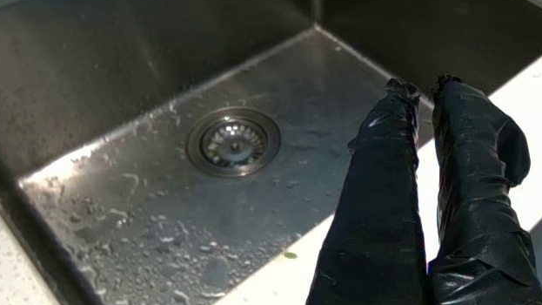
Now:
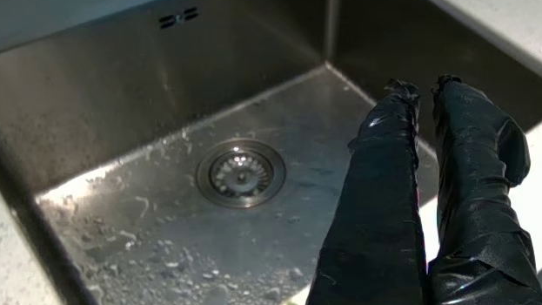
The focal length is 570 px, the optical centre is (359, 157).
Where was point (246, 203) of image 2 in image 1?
[241, 172]
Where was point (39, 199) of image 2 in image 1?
[23, 183]
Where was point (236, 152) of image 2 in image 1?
[227, 122]
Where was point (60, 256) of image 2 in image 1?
[48, 239]
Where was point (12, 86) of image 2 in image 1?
out of view
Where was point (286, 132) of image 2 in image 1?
[278, 98]
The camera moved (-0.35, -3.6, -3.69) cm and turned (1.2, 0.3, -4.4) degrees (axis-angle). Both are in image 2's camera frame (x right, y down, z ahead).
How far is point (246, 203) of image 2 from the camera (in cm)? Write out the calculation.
Match in image 1: (241, 172)
Lens distortion: small
Corrected for the turn = (241, 172) rotated by (-1.2, -0.3, 4.4) degrees = (237, 175)
Parallax in y = 175 - 203 = -28 px
Pixels from centre = 175 - 157 = 18 px
Depth = (focal length * move down - pixels from centre * move ahead) / parallax = (570 * (-3.6) - 18 * (-3.69)) / (-28) = (-2052 - (-66.42)) / (-28) = -1985.58 / (-28) = 70.9 cm
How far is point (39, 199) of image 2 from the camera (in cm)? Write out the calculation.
Match in image 1: (23, 183)
Lens distortion: small
Corrected for the turn = (23, 183) rotated by (-1.2, -0.3, 4.4) degrees = (17, 169)
Parallax in y = 169 - 199 = -30 px
Pixels from centre = 169 - 157 = 12 px
Depth = (focal length * move down - pixels from centre * move ahead) / parallax = (570 * (-3.6) - 12 * (-3.69)) / (-30) = (-2052 - (-44.28)) / (-30) = -2007.72 / (-30) = 66.9 cm
